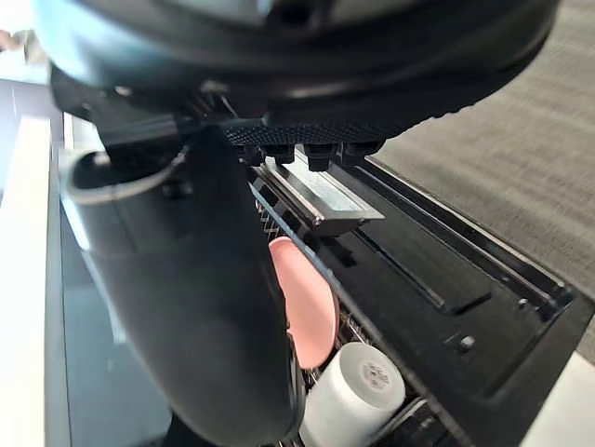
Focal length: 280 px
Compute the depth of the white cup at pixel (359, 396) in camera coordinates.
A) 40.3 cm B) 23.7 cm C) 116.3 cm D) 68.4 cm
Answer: B
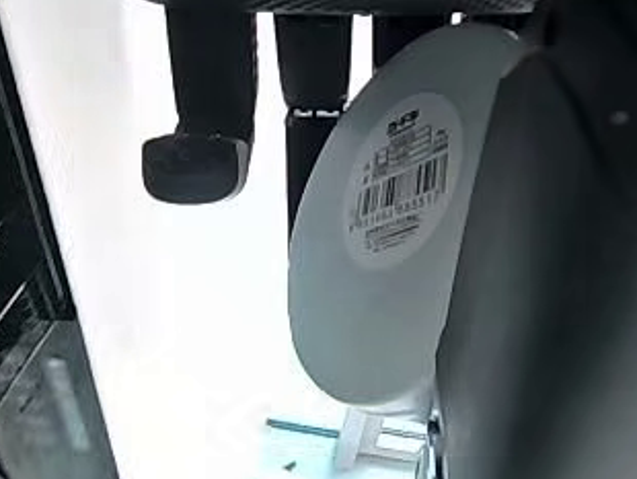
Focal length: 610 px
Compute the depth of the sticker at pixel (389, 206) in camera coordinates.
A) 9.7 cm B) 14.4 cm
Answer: A
